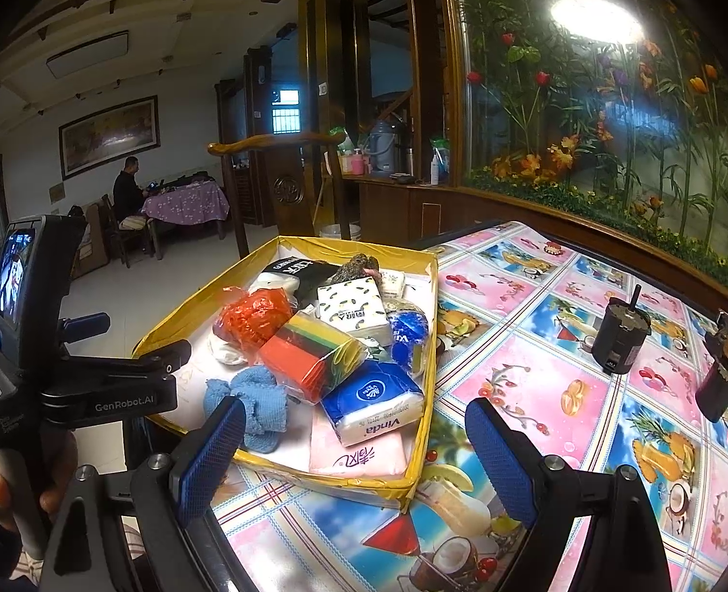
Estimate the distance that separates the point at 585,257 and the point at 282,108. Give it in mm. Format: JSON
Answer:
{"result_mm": 4368}
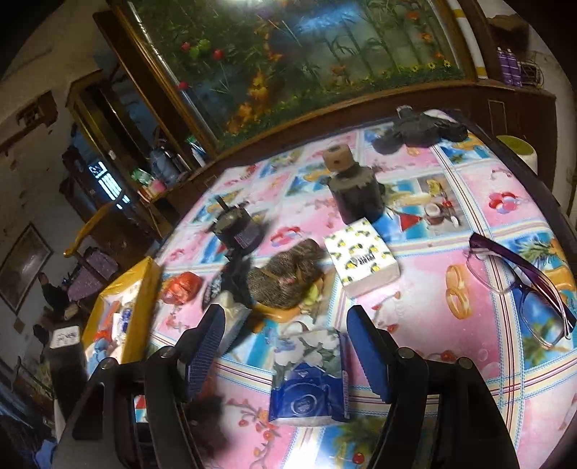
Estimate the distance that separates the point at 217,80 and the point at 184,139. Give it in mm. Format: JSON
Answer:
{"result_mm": 597}
